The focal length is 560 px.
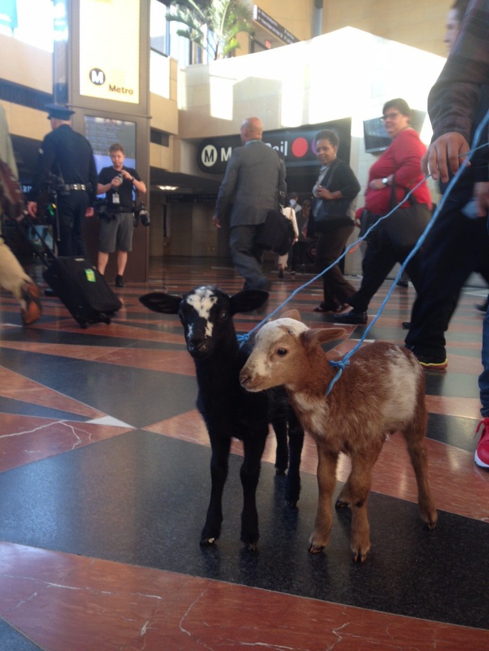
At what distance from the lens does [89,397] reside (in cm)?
287

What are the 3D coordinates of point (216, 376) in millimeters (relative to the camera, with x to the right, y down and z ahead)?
(-75, 137, 1529)

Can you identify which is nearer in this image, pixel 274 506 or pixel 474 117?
pixel 274 506

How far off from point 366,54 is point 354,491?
1513 centimetres

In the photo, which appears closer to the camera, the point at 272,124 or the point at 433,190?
the point at 433,190

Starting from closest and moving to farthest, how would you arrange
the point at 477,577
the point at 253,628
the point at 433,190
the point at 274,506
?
the point at 253,628 → the point at 477,577 → the point at 274,506 → the point at 433,190

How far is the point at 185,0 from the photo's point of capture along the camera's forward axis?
789 inches

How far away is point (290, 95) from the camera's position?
1628 centimetres

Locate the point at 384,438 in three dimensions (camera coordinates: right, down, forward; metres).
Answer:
(0.38, 0.31, 1.53)

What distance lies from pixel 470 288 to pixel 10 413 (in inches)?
446

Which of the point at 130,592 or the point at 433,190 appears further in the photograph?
the point at 433,190

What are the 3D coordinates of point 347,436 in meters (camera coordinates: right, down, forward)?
(0.26, 0.28, 1.44)

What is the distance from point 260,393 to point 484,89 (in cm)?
173

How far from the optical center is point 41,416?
2539 mm

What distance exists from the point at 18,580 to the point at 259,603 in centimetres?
56

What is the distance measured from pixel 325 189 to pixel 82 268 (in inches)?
96.3

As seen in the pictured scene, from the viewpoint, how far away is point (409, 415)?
1567 mm

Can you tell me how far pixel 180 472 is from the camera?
198 centimetres

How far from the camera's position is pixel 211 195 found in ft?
87.6

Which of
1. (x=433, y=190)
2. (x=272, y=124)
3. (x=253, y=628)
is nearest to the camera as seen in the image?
(x=253, y=628)

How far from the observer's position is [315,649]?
1119 mm

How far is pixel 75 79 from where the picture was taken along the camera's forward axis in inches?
335

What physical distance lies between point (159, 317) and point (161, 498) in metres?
4.08
